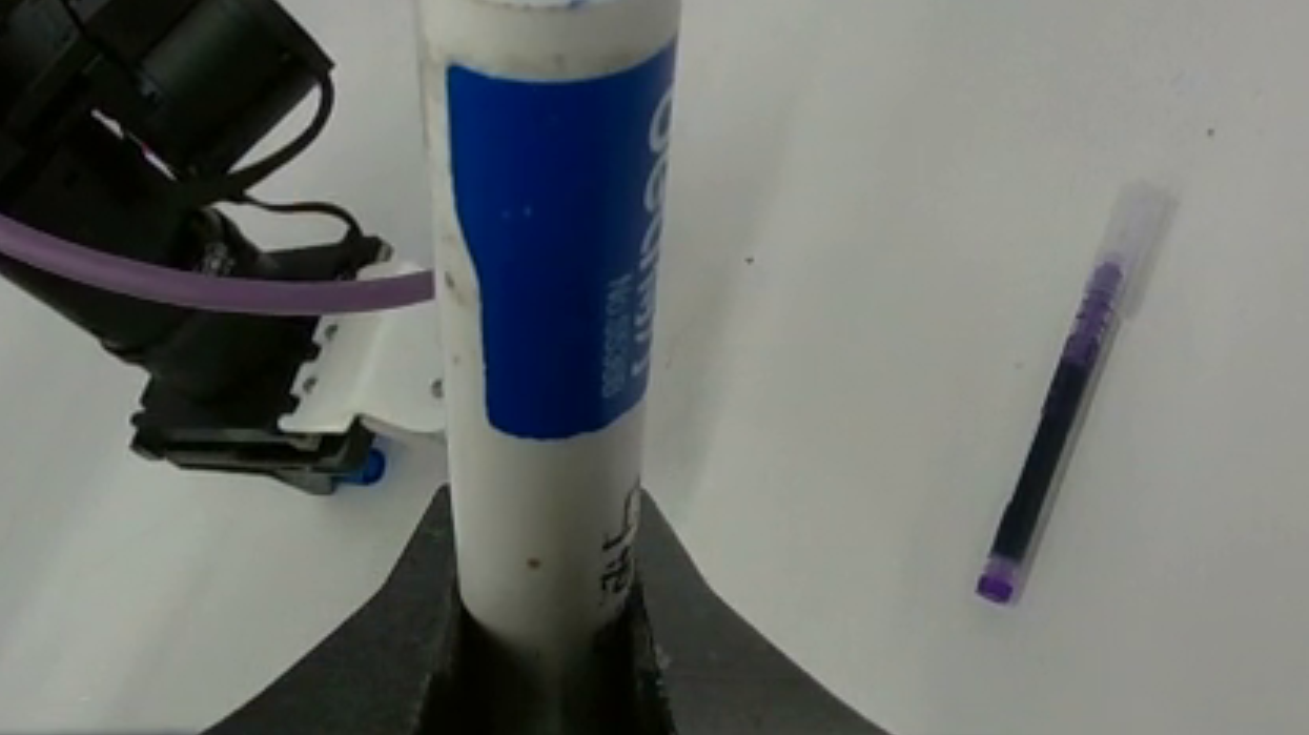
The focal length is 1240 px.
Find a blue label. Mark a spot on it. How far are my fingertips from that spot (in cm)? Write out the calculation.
Where the fingertips would meet: at (548, 519), depth ≈ 14.9 cm
Blue label: at (559, 162), depth ≈ 6.7 cm
Ahead = object depth - fingertip depth = 6.7 - 14.9 = -8.2 cm
Right of the fingertips ≈ 0.2 cm
Down from the fingertips ≈ -3.1 cm
Straight-line distance = sqrt(ahead^2 + right^2 + down^2) = sqrt((-8.2)^2 + 0.2^2 + (-3.1)^2) = 8.8 cm
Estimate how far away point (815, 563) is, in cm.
39.2
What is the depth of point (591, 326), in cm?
7.6
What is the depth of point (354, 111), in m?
0.653
